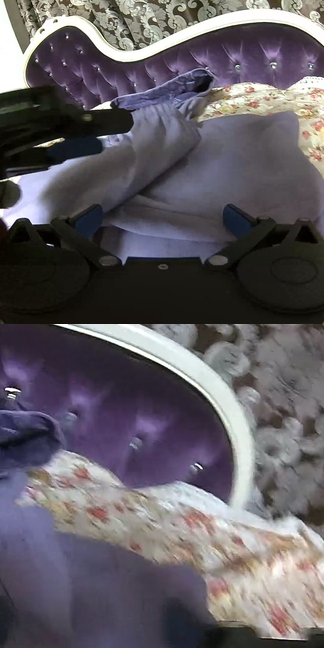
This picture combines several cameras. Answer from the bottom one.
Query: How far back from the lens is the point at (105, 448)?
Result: 55.3 centimetres
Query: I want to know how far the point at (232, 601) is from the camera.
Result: 40.9 centimetres
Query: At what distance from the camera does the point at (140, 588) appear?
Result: 31.2 centimetres
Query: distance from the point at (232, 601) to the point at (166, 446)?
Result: 25.5 centimetres
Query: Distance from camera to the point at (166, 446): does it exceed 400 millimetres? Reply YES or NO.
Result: YES
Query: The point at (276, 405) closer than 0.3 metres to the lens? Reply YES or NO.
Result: NO
